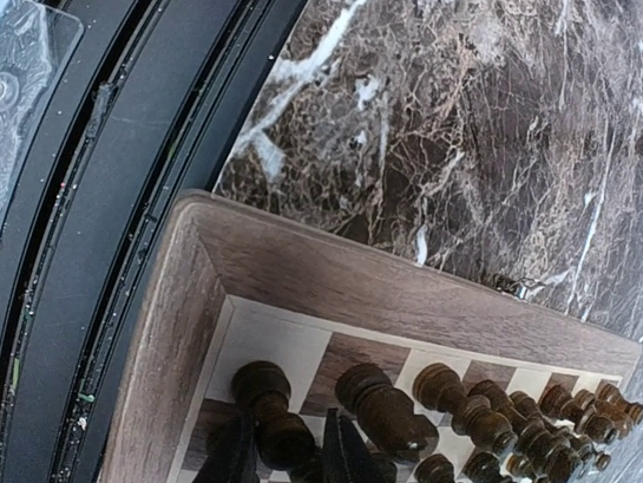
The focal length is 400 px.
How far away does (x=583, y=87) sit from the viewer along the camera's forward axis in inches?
6.72

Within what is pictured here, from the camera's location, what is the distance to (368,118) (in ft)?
0.440

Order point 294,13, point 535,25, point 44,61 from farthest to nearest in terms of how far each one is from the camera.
1. point 535,25
2. point 294,13
3. point 44,61

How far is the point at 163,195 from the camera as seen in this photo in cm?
11.6

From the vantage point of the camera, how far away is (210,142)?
118mm

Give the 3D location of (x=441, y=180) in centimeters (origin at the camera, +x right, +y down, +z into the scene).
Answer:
(4.6, -2.3, 14.9)

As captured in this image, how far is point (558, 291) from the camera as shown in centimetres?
19.0

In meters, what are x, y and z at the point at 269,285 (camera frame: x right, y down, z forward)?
(-0.014, 0.012, 0.108)

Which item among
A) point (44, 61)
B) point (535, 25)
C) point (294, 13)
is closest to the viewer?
point (44, 61)

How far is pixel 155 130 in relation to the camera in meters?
0.111

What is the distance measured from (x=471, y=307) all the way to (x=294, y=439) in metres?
0.079

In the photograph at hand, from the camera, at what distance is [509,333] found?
0.146m

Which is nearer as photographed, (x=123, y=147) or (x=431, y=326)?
(x=123, y=147)

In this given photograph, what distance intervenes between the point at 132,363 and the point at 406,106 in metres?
0.122

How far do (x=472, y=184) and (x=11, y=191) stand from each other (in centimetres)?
16.6

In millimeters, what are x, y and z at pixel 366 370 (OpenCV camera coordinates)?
(14, 40, 121)

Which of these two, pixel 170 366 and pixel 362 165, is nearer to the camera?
pixel 170 366

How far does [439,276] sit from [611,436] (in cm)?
11.6

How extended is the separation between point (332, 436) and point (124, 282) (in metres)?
0.079

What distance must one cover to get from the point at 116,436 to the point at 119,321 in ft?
0.124

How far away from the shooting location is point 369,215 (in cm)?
14.2

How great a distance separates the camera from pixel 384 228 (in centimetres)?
14.5

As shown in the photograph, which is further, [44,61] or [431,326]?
[431,326]
